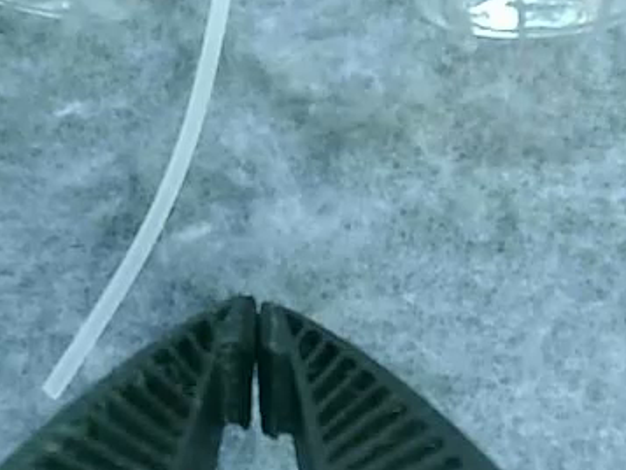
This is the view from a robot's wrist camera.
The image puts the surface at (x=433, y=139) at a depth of fourteen centimetres.
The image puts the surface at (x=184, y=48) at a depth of fourteen centimetres.
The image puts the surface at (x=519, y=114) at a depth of fourteen centimetres.
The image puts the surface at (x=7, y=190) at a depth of fourteen centimetres.
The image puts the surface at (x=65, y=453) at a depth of nine centimetres.
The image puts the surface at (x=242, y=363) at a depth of twelve centimetres.
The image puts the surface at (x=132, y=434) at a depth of ten centimetres.
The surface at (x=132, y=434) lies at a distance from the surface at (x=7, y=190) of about six centimetres.
